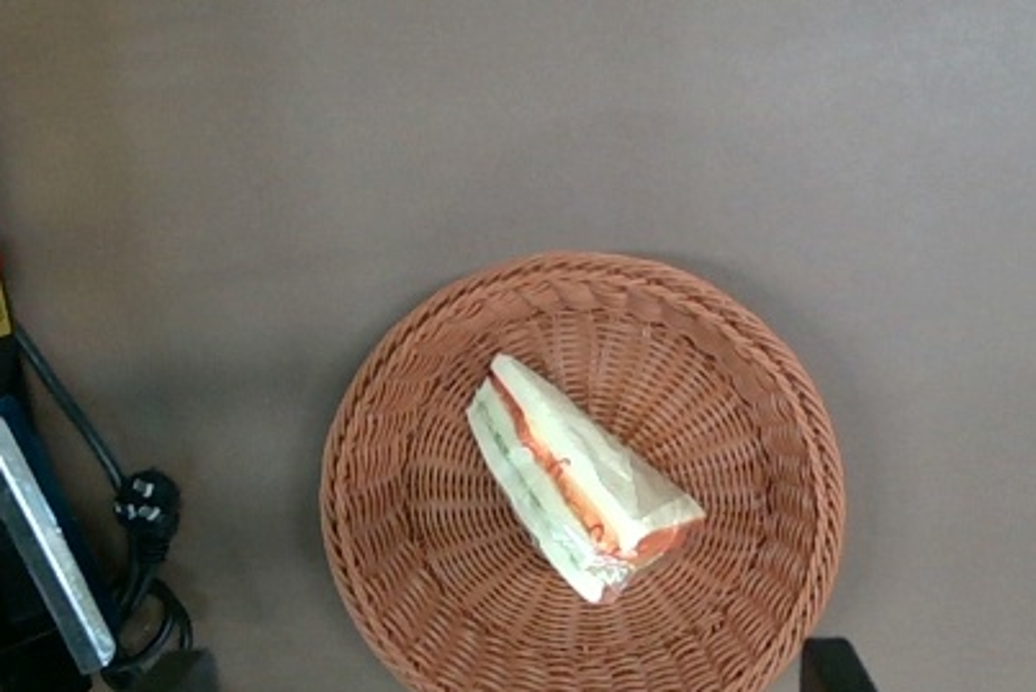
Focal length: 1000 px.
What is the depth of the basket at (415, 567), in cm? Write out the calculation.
Real span ≈ 29.3 cm
Edge pixels: (320, 502), (844, 502)
Span in pixels = 844 − 320 = 524 px
Distance from the camera = focal length × real span ÷ span in pixels = 1000 × 29.3 ÷ 524 = 55.9 cm
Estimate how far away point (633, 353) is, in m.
0.584
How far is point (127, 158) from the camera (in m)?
0.583
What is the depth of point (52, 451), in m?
0.612
